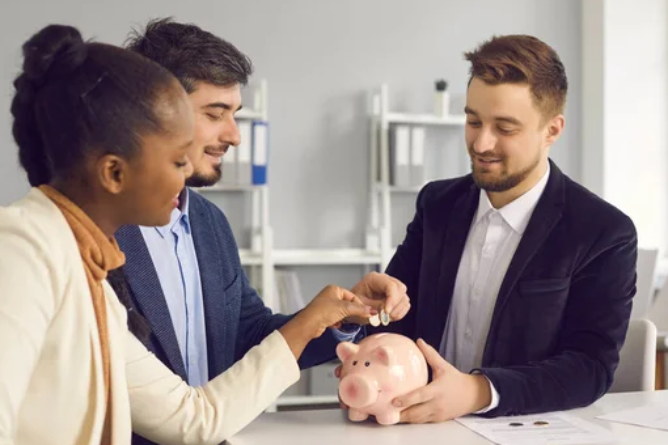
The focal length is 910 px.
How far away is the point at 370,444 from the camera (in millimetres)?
1437

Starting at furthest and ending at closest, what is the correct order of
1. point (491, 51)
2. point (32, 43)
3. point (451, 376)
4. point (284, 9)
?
point (284, 9) → point (491, 51) → point (451, 376) → point (32, 43)

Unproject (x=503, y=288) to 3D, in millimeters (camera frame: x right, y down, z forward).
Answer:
(342, 133, 1836)

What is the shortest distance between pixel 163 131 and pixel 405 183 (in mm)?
3480

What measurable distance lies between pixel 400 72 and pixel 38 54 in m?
3.85

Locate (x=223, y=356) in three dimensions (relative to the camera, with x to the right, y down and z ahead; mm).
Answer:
(-223, 270, 1829)

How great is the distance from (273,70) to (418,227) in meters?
2.66

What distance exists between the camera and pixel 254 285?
14.8ft

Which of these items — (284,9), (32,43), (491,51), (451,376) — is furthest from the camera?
(284,9)

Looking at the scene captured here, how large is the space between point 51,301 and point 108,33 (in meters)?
3.64

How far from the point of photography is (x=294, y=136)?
15.4 feet

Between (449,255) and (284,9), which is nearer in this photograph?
(449,255)

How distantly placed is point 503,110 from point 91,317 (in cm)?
110

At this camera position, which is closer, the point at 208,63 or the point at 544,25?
the point at 208,63

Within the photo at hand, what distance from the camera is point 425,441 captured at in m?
1.45

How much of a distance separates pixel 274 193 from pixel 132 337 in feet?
10.9

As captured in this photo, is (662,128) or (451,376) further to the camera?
(662,128)

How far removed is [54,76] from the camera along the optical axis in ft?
3.74

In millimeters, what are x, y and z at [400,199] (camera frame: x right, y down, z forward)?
(356, -123, 4888)

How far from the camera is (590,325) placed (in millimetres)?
1774

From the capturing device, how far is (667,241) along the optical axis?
5106mm

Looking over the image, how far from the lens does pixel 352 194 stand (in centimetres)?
478

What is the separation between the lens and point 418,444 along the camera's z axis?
1433 mm
